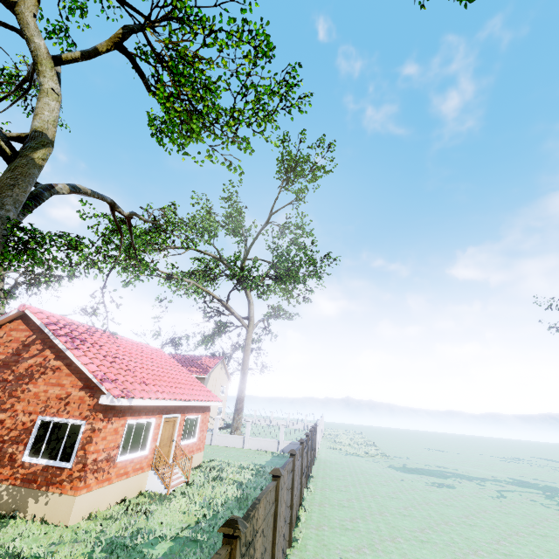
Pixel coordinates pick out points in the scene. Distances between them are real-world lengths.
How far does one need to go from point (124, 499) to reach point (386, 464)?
2101 centimetres

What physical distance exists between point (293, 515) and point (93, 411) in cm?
798

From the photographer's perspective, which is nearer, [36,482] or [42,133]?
[42,133]

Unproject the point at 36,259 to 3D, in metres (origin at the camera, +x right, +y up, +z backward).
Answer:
(-7.34, 0.59, -8.43)

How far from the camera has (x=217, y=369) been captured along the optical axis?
42250mm

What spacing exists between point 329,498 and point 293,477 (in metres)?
6.09

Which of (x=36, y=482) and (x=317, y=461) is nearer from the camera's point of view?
(x=36, y=482)

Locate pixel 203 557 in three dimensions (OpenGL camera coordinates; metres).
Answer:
(-2.02, -7.36, -7.39)

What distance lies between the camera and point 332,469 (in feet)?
64.0

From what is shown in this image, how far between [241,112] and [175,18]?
13.2 feet

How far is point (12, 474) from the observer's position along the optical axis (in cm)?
952

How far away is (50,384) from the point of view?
34.9 feet

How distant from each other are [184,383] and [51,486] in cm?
779

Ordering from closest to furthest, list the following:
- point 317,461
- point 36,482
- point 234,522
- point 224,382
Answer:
1. point 234,522
2. point 36,482
3. point 317,461
4. point 224,382

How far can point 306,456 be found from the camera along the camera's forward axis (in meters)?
14.7

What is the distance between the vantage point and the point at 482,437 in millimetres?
70812

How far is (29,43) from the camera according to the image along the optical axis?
874cm

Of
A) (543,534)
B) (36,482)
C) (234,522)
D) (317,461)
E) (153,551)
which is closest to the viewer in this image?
(234,522)

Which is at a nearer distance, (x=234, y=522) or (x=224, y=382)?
(x=234, y=522)

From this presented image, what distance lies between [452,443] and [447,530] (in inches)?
1898

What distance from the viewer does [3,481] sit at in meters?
9.48

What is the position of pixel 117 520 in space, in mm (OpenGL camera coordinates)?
(-5412, -8038, -9336)

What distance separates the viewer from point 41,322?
11508 millimetres
